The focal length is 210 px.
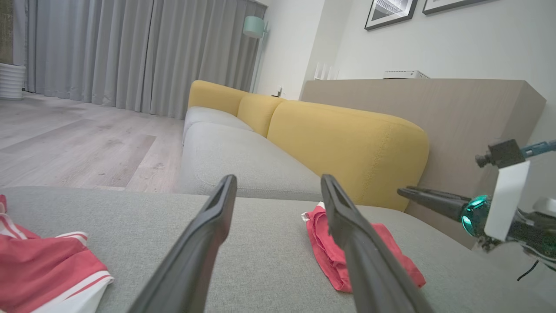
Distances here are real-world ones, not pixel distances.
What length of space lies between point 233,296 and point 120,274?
0.128 metres

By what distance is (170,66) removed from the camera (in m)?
3.162

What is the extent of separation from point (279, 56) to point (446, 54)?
1882 mm

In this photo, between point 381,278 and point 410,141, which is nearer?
point 381,278

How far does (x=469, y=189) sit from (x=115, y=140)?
2302mm

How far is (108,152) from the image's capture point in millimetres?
1470

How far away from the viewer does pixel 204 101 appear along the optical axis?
8.928ft

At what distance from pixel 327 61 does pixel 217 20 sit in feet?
7.384

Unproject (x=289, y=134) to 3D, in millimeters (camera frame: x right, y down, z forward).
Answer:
(78, -206, 1398)

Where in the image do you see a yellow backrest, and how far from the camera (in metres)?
(348, 143), 0.903 metres

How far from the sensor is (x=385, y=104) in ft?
3.618

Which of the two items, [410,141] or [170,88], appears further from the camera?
[170,88]

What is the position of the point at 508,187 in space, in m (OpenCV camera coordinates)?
(0.243, 0.023, 0.213)

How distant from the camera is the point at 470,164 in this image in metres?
0.736

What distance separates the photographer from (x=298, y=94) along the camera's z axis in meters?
2.030

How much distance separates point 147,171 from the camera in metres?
1.360

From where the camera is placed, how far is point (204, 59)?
330.9 cm

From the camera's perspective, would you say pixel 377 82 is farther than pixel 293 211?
Yes
